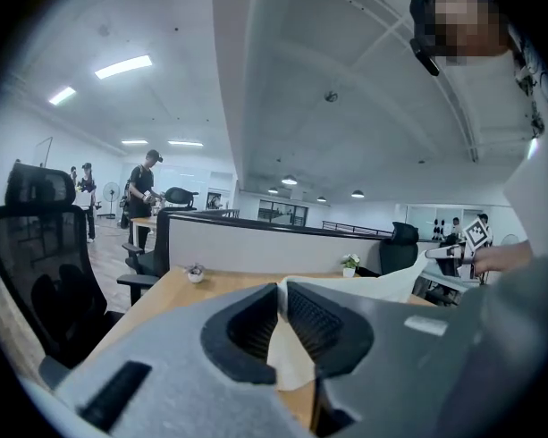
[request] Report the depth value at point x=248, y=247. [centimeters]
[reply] 67.3 cm from the camera.
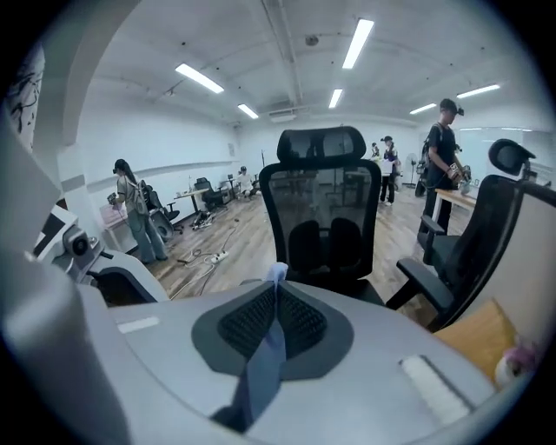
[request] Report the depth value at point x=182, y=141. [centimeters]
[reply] 277.2 cm from the camera.
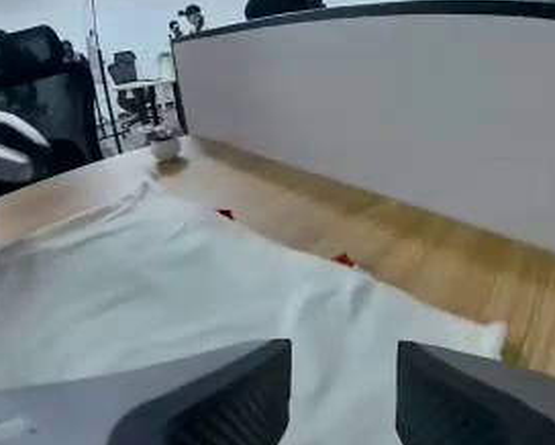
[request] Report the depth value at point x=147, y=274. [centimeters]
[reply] 30.5 cm from the camera.
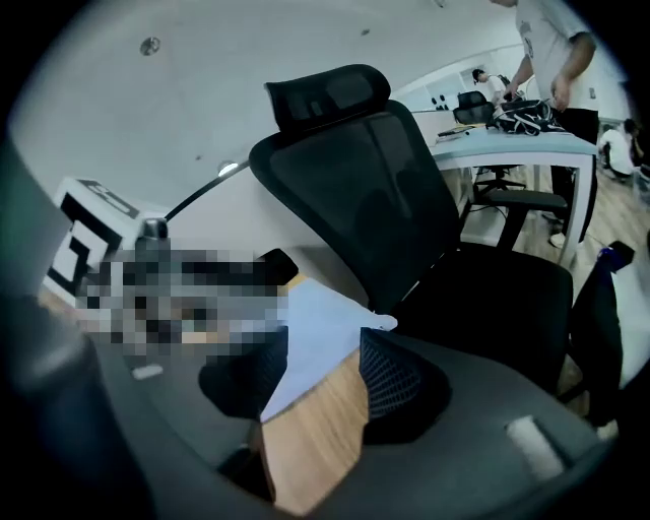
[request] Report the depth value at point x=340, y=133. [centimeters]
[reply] 31.6 cm from the camera.
